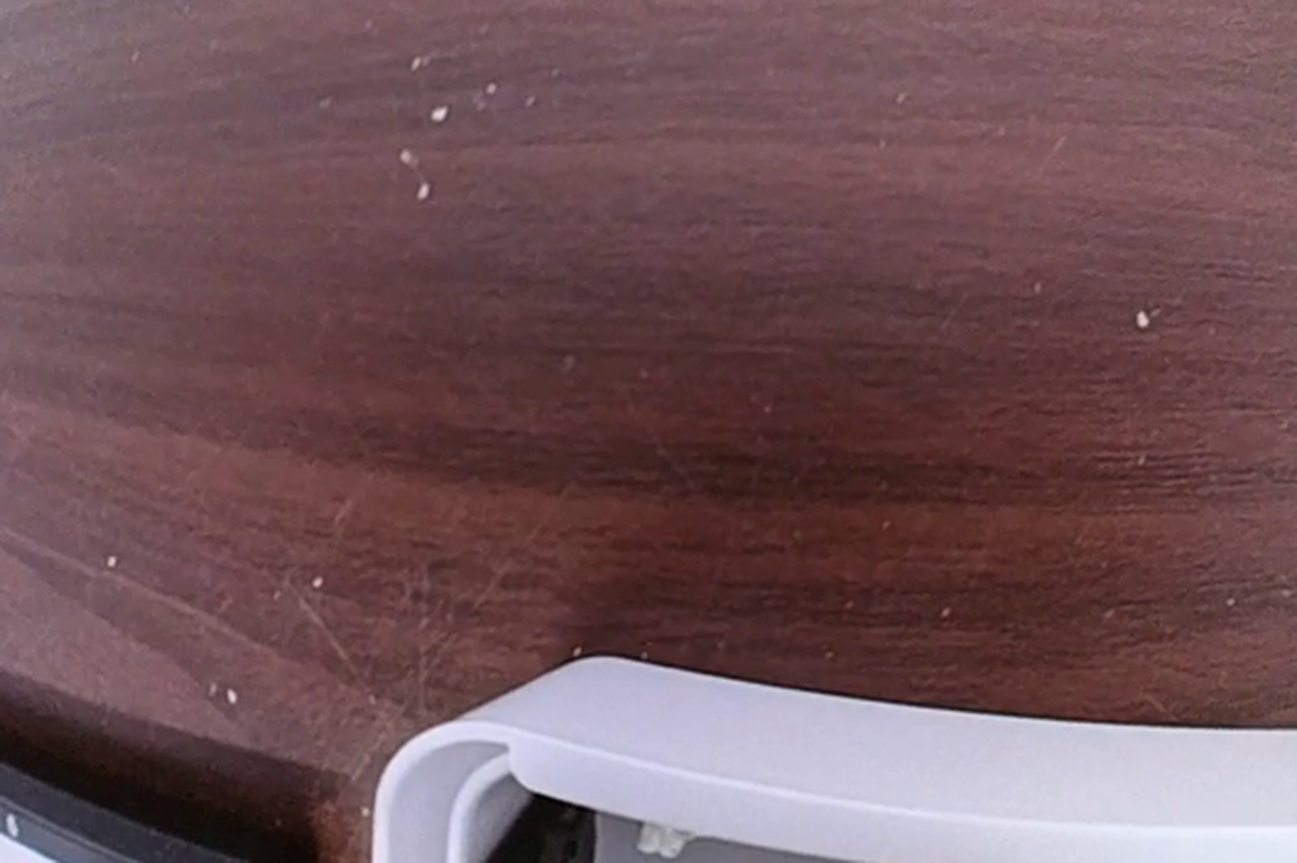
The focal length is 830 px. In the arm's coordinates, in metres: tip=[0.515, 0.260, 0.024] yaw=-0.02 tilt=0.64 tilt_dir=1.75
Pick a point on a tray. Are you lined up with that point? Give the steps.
Tray: pixel (905, 773)
Where the gripper would land if lowered vertically: (744, 787)
Gap right in the picture ≈ 0.020 m
Gap up in the picture ≈ 0.009 m
Picture right, in the arm's axes = (cos(yaw), sin(yaw)) = (cos(-0.02), sin(-0.02)) = (1.000, -0.020)
Picture up, in the arm's axes = (-sin(yaw), cos(yaw)) = (0.020, 1.000)
Move = gap right × picture right + gap up × picture up = 0.020 × (1.000, -0.020) + 0.009 × (0.020, 1.000) = (0.020, 0.009) m
New position = tip + move = (0.515, 0.260) + (0.020, 0.009) = (0.535, 0.269) m
Distance to move = √(0.020² + 0.009²) = 0.022 m
Lined up (within 0.02 m)? 0.022 ≥ 0.02, so no
